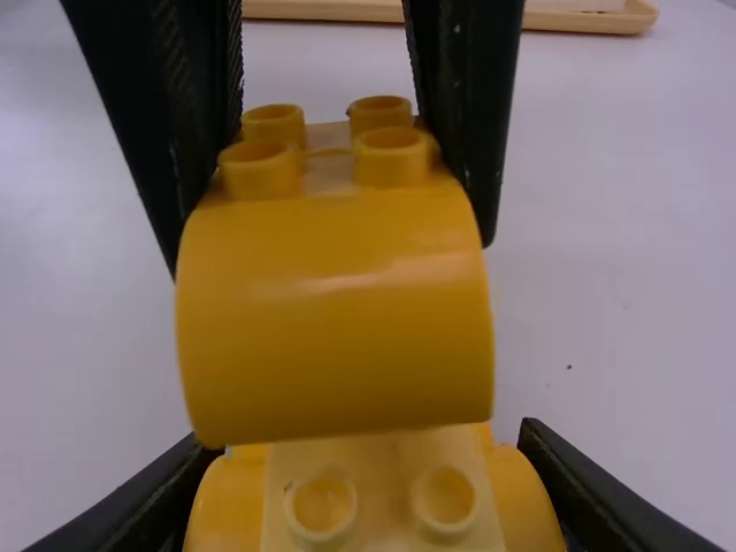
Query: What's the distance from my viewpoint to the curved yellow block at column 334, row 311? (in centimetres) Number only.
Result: 4.7
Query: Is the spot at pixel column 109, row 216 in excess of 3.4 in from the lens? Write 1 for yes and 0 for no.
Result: 1
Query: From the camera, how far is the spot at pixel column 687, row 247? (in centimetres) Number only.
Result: 17.0
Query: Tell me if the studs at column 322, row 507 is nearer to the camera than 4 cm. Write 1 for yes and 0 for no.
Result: 0
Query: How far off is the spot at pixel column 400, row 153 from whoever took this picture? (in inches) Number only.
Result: 2.1
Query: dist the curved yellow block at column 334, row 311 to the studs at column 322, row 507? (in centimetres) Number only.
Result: 2.9
